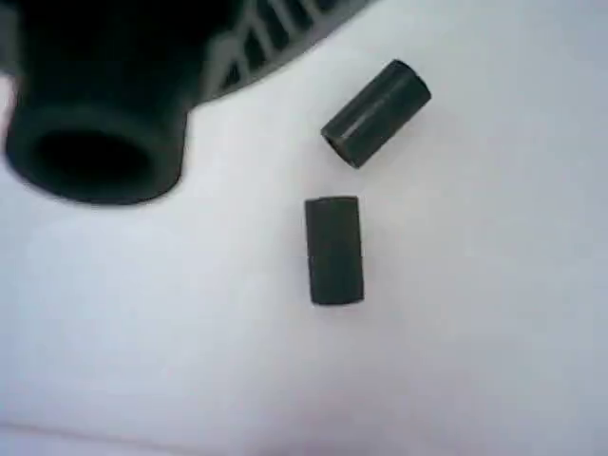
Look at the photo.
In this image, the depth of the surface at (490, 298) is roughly 31.9 cm.
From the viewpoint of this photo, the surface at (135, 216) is 32.4 cm away.
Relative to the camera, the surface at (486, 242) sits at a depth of 32.5 cm.
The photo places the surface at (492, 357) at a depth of 31.2 cm.
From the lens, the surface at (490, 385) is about 30.9 cm away.
